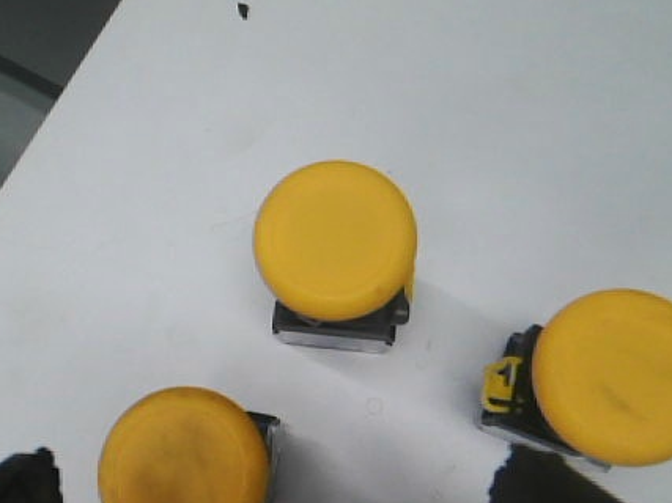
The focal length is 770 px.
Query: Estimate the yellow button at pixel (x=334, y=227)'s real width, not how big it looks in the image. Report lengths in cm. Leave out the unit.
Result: 3.7
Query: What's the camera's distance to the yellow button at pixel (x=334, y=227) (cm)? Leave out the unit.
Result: 17.8
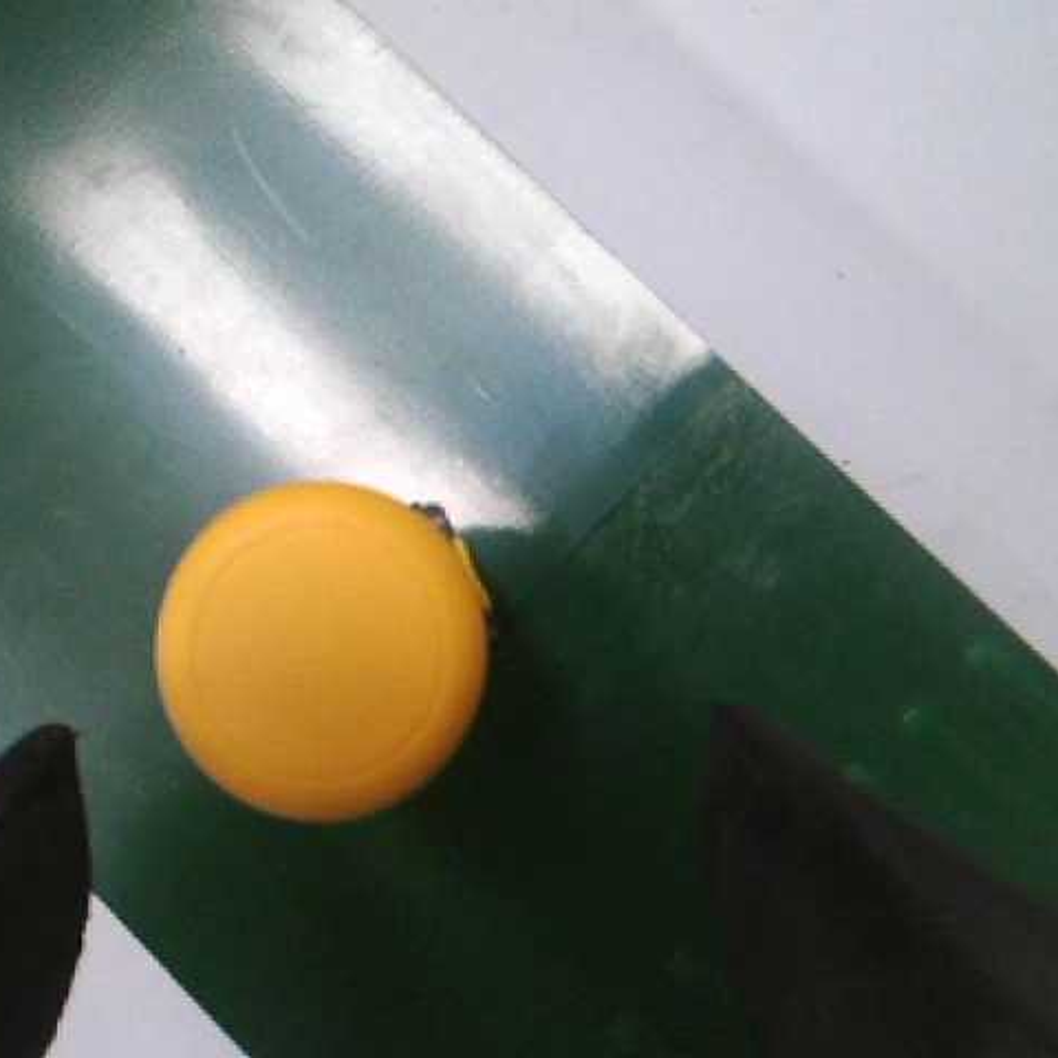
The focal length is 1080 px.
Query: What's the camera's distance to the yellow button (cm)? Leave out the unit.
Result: 12.4
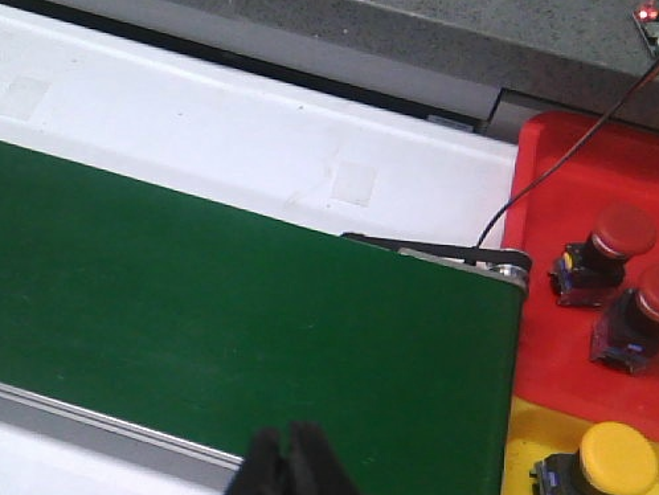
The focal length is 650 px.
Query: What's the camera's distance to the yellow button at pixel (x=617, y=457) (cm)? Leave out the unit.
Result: 32.5
